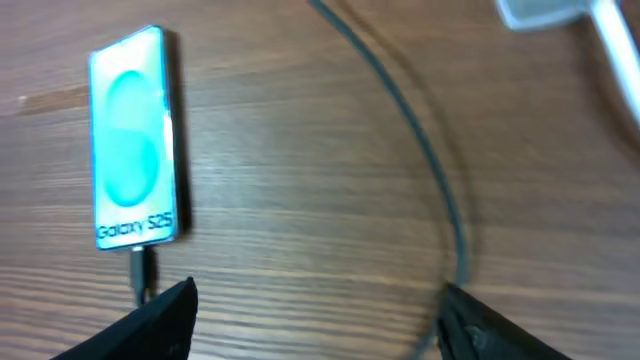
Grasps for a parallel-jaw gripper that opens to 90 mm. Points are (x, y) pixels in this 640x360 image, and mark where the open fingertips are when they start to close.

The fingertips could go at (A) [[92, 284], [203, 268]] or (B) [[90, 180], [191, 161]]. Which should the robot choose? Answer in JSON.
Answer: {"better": "B", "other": "slips"}

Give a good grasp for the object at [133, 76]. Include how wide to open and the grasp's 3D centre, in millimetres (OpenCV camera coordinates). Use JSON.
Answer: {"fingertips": [[89, 176], [192, 147]], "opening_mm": 90, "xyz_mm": [-121, -11, 217]}

